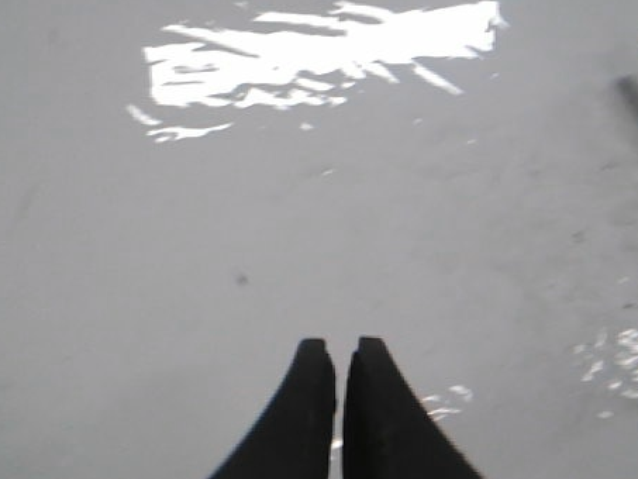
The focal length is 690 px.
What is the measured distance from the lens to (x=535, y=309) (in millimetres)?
222

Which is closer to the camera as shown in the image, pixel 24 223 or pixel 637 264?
pixel 24 223

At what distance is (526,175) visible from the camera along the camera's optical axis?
23.5 centimetres

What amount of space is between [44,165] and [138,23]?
0.055m

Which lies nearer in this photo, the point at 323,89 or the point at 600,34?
the point at 323,89

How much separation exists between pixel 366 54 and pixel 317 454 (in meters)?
0.177

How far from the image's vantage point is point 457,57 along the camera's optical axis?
0.792 ft

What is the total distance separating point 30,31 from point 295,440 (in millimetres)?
176

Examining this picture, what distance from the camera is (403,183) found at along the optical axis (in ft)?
0.735

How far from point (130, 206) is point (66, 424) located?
6.1cm

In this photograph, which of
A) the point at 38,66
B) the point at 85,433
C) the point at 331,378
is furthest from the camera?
the point at 38,66

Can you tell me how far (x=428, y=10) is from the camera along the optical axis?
0.800ft

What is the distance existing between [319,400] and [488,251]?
0.472ft

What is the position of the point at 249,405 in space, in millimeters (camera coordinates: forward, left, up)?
(198, 19, -46)

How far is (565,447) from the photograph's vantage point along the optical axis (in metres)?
0.212

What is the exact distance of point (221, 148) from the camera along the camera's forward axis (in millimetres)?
215

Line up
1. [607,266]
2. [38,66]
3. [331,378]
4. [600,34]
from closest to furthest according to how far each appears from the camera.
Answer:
1. [331,378]
2. [38,66]
3. [607,266]
4. [600,34]

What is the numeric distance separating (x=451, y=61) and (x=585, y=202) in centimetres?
6.7

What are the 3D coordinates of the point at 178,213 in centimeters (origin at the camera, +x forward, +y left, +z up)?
(20.7, 4.2, 0.8)

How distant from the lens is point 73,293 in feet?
0.644

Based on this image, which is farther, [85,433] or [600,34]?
[600,34]

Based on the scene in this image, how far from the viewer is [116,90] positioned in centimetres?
21.2

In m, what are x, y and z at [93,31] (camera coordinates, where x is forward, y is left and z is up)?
(0.215, 0.070, 0.064)
